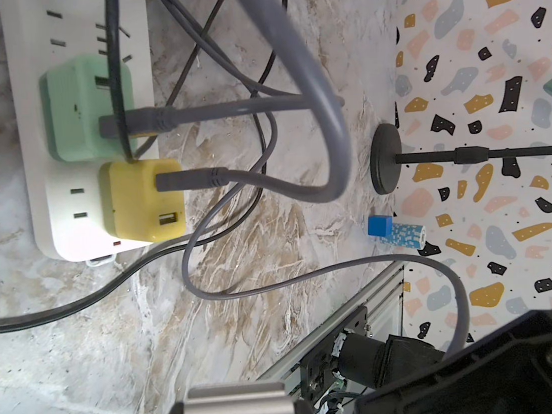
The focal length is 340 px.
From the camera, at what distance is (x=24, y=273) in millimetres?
178

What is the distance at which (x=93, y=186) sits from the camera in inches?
7.09

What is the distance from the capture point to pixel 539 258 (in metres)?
0.659

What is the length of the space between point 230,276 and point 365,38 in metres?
0.414

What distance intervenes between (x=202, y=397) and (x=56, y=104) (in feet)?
0.468

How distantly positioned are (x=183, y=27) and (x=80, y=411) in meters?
0.268

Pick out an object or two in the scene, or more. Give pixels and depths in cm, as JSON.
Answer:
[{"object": "power strip", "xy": [32, 72], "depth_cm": 15.5}]

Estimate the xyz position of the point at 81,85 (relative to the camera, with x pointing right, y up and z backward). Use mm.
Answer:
(-83, 48, -136)

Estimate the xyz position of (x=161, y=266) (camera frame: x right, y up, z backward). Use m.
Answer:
(-0.093, -0.045, -0.257)

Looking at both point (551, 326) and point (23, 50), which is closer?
point (551, 326)

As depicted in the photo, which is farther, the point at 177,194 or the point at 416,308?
the point at 416,308

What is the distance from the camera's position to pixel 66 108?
144mm

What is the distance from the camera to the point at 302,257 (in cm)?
43.3

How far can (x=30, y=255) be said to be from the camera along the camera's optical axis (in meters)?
0.180

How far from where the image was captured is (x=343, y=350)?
50.3 cm

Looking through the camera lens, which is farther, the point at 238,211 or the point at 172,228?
the point at 238,211

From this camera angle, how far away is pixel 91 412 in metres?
0.213

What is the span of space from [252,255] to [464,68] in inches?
21.93
